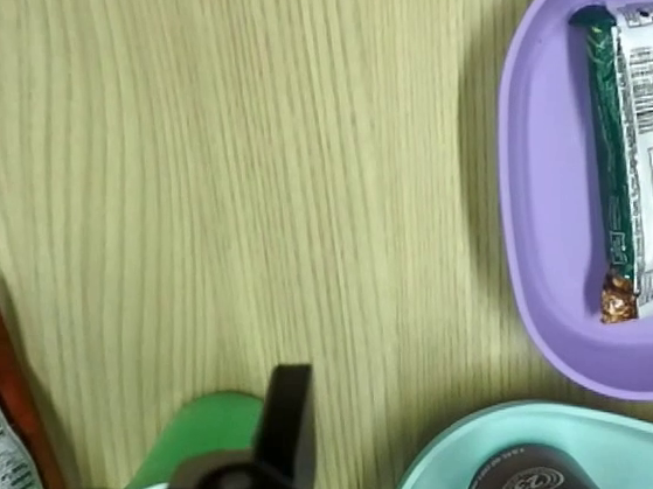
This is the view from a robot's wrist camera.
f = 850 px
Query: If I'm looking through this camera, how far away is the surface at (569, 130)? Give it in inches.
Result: 13.7
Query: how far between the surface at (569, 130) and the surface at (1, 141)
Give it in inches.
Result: 8.8
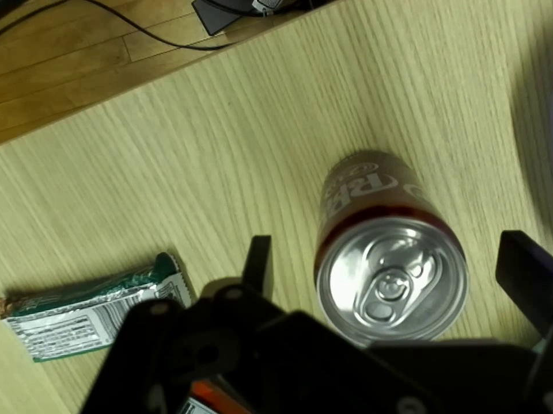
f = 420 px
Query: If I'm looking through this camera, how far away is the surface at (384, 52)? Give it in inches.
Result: 8.6
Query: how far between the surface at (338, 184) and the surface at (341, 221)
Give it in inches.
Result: 1.9
